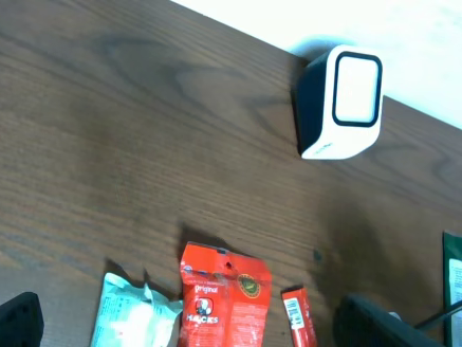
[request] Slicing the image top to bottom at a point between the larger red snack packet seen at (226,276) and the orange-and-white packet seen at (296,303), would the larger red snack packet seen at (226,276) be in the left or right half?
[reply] Left.
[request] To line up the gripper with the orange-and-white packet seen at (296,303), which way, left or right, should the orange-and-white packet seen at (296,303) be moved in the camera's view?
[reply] Left.
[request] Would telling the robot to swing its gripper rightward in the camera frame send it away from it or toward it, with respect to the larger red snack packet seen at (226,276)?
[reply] Toward it.
